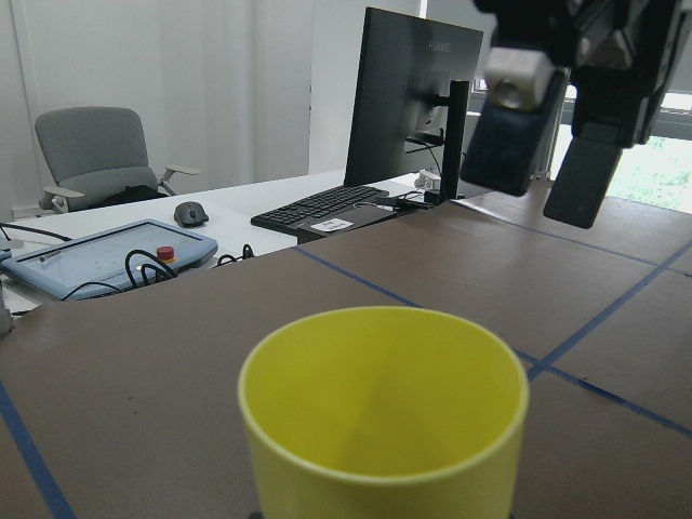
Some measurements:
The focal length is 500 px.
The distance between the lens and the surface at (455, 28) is 42 inches.
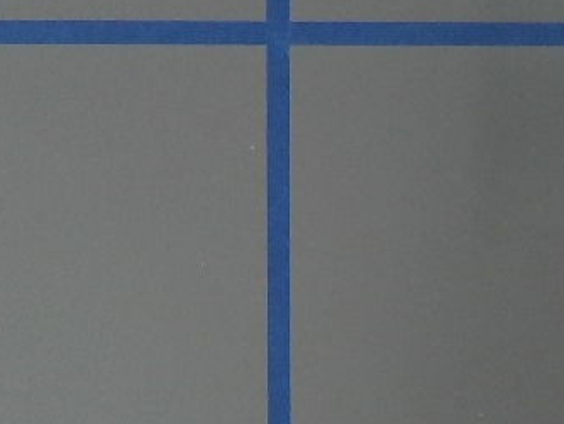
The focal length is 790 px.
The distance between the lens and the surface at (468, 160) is 14 inches.
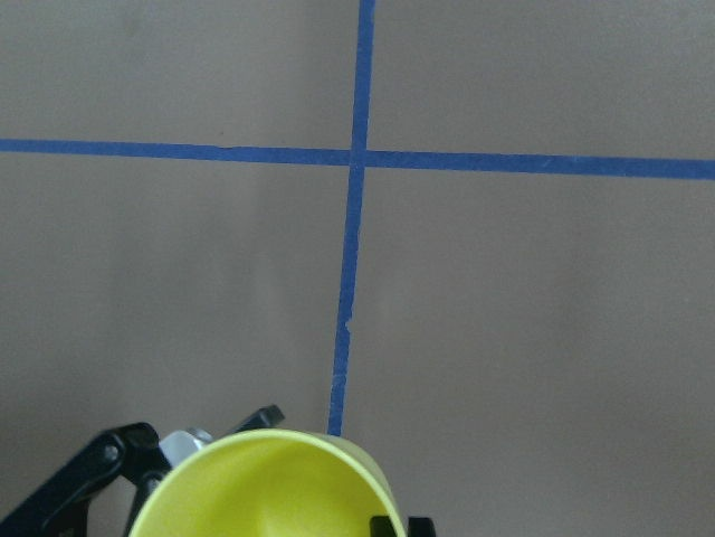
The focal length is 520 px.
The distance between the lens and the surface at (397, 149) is 12 inches.
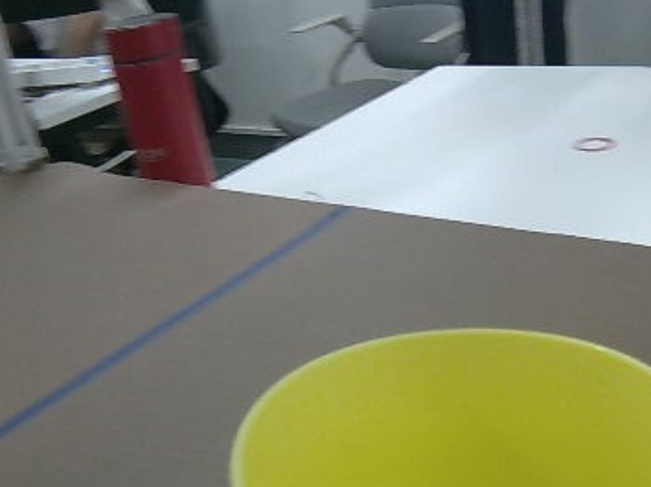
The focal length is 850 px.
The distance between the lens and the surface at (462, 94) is 41 inches.
